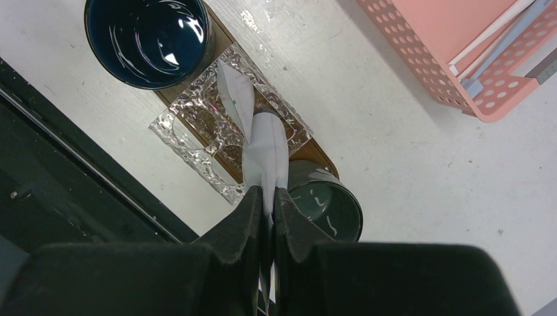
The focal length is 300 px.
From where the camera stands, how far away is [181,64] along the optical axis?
0.29m

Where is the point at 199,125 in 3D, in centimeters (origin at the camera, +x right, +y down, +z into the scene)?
(-6.6, -2.7, 24.6)

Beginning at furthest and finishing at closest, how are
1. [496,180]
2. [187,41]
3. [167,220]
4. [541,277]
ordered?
[541,277]
[496,180]
[167,220]
[187,41]

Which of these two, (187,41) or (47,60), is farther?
(47,60)

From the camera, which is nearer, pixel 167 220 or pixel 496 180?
pixel 167 220

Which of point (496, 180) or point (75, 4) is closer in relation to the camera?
point (75, 4)

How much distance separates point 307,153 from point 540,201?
0.37m

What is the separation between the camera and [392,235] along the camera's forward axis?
42.6cm

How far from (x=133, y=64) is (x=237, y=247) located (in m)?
0.24

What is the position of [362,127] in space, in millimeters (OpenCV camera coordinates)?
(105, -38, 375)

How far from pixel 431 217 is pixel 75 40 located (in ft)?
1.62

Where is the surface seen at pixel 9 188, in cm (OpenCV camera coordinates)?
(-31.7, 3.6, 34.2)

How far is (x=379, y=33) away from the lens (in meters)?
0.34

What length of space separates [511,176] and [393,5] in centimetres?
31.5

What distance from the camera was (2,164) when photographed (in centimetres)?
33.4

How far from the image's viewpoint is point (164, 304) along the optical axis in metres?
0.03

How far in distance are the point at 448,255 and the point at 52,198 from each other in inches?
17.14

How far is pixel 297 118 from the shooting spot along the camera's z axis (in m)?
0.25

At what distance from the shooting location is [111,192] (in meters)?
0.36

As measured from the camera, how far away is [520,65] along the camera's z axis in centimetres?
32.2

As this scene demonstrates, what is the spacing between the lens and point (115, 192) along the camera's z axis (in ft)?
1.20

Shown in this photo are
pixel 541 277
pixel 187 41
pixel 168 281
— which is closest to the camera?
pixel 168 281
